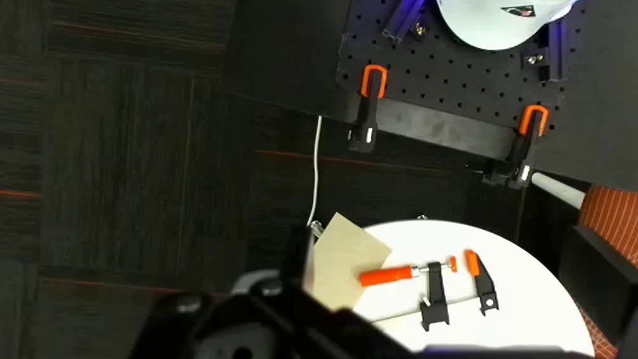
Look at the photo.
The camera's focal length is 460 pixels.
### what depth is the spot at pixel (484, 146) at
About 61.4 centimeters

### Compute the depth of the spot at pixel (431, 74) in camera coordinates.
About 60.0 centimeters

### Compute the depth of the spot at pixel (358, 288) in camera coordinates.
About 72.0 centimeters

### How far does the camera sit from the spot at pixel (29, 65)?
About 141.7 centimeters

